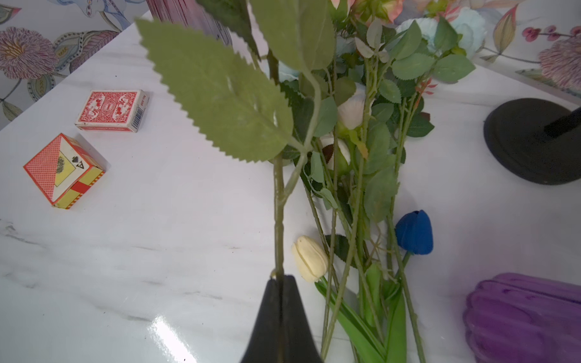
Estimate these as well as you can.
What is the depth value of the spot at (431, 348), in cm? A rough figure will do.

Approx. 23 centimeters.

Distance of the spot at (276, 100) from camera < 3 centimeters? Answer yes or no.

No.

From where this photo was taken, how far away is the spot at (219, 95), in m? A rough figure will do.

Approx. 0.07 meters.

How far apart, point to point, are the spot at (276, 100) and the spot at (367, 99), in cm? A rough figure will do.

Approx. 21 centimeters.

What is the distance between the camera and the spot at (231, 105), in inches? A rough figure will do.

Approx. 3 inches.

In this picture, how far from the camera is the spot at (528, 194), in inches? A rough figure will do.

Approx. 11 inches.

